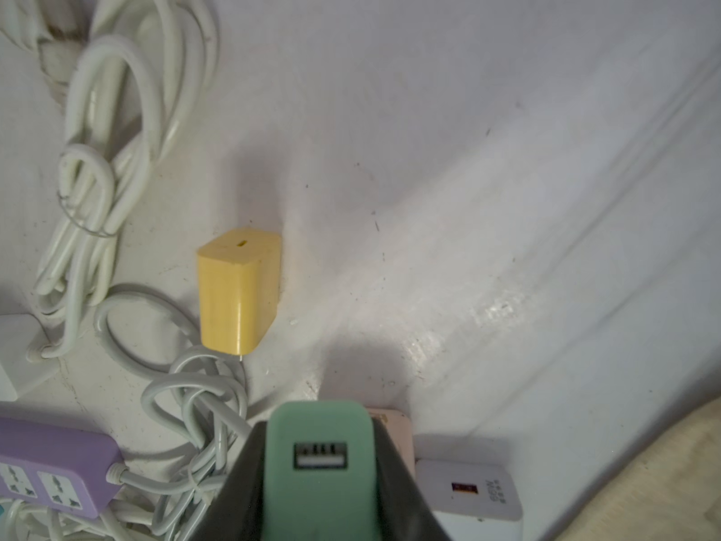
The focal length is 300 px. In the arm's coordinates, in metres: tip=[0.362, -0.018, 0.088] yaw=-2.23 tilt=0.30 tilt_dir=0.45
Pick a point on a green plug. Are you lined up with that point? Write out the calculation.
Green plug: pixel (321, 496)
Spot straight below the gripper: (354, 322)
Offset right in the picture ≈ 0.007 m, ignoring height (the point only appears left of the landing spot because of the viewpoint)
Offset up in the picture ≈ 0.009 m, ignoring height (the point only appears below the landing spot because of the viewpoint)
Picture right, in the arm's axes = (cos(yaw), sin(yaw)) = (cos(-2.23), sin(-2.23)) = (-0.612, -0.790)
Picture up, in the arm's axes = (-sin(yaw), cos(yaw)) = (0.790, -0.612)
Move = offset right * picture right + offset up * picture up = 0.007 * (-0.612, -0.790) + 0.009 * (0.790, -0.612) = (0.003, -0.011) m
New position = tip + move = (0.362, -0.018) + (0.003, -0.011) = (0.365, -0.029) m
Length of the move = sqrt(0.003^2 + (-0.011)^2) = 0.011 m
Lined up (within 0.02 m)? 0.011 < 0.02, so yes
